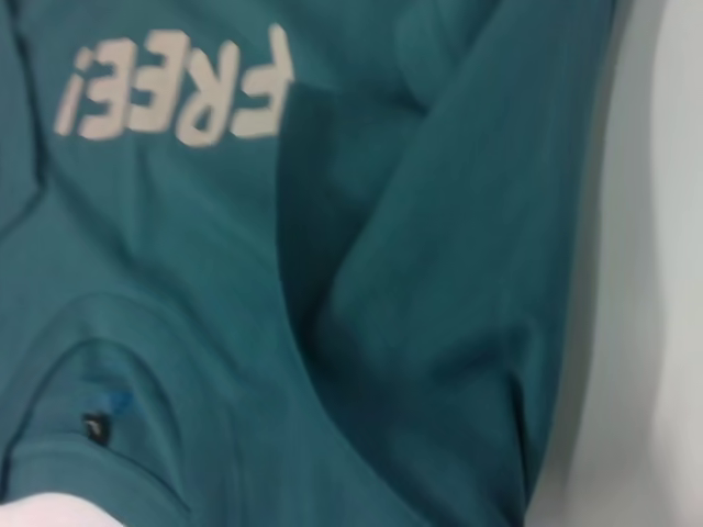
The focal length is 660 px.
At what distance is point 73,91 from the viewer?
384mm

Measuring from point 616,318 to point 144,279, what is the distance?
0.720 feet

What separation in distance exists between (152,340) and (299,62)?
0.484 ft

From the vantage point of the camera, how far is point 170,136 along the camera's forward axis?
0.33 m

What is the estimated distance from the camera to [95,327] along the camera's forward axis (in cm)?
34.1

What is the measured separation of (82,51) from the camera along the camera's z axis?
1.262 feet

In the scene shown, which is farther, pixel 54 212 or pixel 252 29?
pixel 54 212

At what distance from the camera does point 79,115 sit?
1.238 ft

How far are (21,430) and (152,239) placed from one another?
0.423ft

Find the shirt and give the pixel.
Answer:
(439, 275)

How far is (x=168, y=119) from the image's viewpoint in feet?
1.10

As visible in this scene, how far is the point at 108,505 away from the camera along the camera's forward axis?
0.32 meters

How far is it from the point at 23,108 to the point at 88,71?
0.202 feet

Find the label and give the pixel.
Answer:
[98, 425]

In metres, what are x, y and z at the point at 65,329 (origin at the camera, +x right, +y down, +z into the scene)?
(-0.154, 0.033, 0.354)

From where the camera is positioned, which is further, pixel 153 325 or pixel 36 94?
pixel 36 94

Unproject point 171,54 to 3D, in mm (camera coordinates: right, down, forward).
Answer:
(-94, -108, 341)

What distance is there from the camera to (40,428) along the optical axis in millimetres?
351
